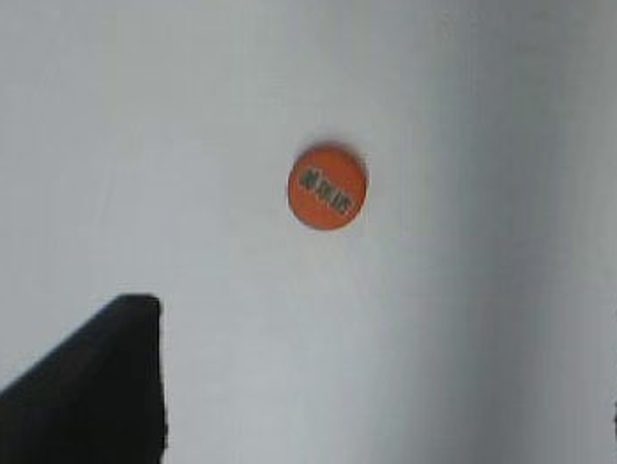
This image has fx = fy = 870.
**Could you estimate how far the point at [53, 420] is from the camera, in centimetres? Roughly is fine. Use a full sentence.**
The depth of the point at [53, 420] is 9 centimetres.

**Not the pixel distance, the real one: how far is the point at [358, 348] from the point at [520, 273], in centimetres? Roughly is fine. Use a full sentence.**
The 3D distance between the point at [358, 348] and the point at [520, 273] comes to 7 centimetres.

**the depth at the point at [126, 215], in centimetres? Roughly is fine. Use a full sentence.**
The point at [126, 215] lies at roughly 34 centimetres from the camera.

**I'd like the distance from the camera to the point at [487, 379]. In centimetres, please. Roughly is fine. Use a full sentence.**
The distance between the lens and the point at [487, 379] is 34 centimetres.

**Camera distance of the point at [149, 55], in centimetres? Roughly is fine. Use a full sentence.**
From the lens, the point at [149, 55] is about 33 centimetres away.

